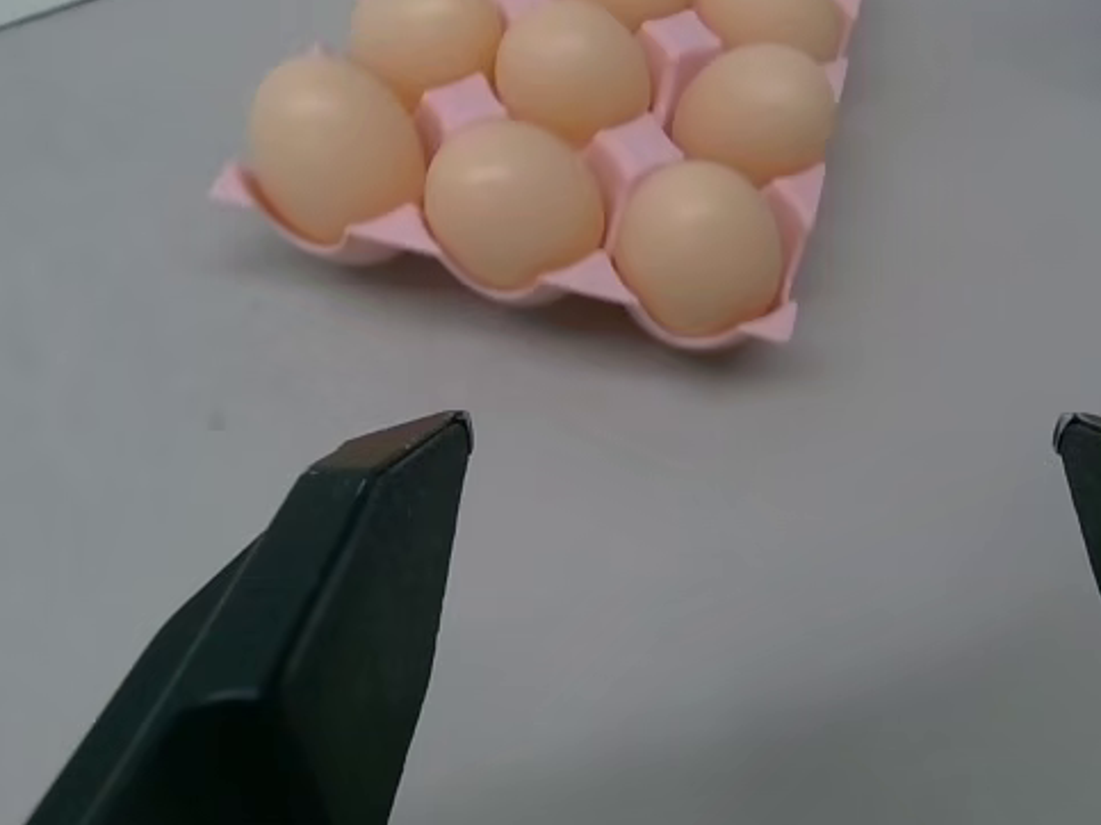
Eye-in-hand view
Would the egg seen at 338,160 make it through a 0.97 inches-wide passage? Write 1 for yes and 0 for no. Answer: 0
How far from the camera would you say the egg seen at 338,160 is, in inches? Leave out the unit. Answer: 7.8
